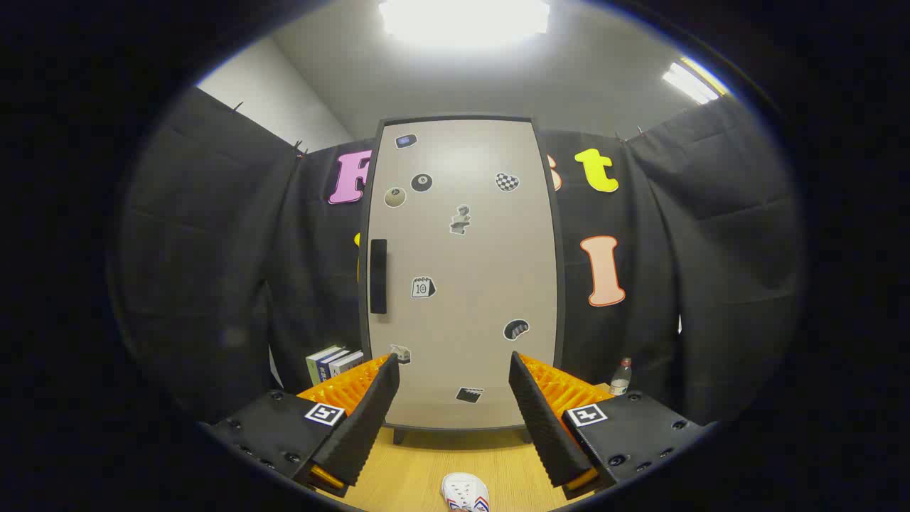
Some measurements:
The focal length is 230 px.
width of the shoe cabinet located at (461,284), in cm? 34.8
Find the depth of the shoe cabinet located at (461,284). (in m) 0.402
